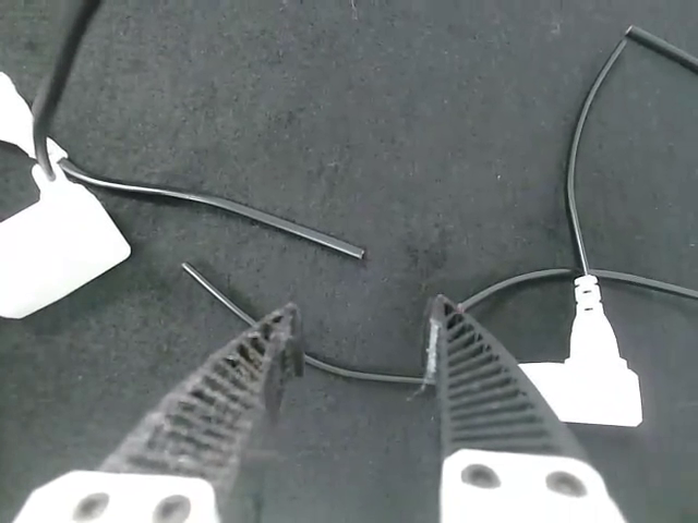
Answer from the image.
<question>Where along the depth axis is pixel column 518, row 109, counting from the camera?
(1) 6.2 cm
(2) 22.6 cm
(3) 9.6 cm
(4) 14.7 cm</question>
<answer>(2) 22.6 cm</answer>
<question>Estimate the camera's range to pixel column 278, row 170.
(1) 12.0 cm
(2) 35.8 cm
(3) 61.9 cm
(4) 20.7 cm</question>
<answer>(4) 20.7 cm</answer>
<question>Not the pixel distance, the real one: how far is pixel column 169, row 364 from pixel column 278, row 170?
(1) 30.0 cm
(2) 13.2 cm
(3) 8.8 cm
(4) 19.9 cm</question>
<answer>(3) 8.8 cm</answer>
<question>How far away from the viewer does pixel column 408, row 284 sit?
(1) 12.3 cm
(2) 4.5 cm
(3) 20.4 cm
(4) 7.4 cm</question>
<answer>(3) 20.4 cm</answer>
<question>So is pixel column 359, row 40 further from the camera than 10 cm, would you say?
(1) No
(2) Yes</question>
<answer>(2) Yes</answer>
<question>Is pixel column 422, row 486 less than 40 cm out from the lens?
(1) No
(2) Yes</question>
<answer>(2) Yes</answer>
